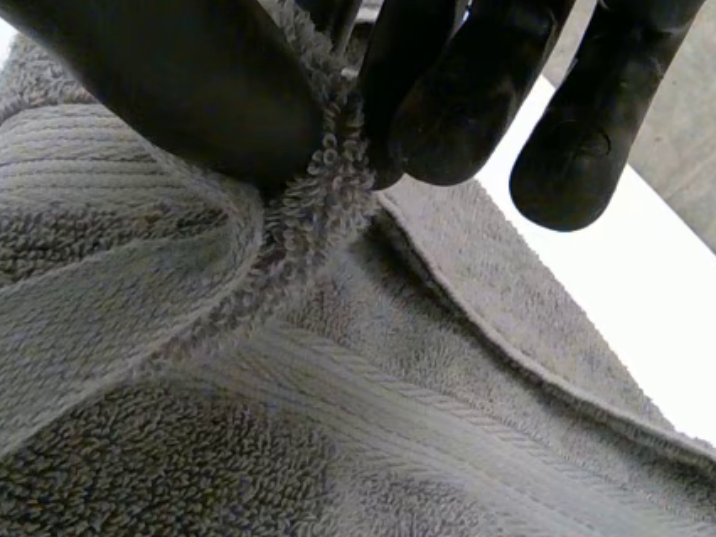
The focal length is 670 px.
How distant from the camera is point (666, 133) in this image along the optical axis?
2.214 ft

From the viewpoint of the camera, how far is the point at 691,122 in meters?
0.659

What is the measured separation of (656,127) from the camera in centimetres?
68.1

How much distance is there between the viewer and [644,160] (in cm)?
69.0

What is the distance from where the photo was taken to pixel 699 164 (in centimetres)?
65.6
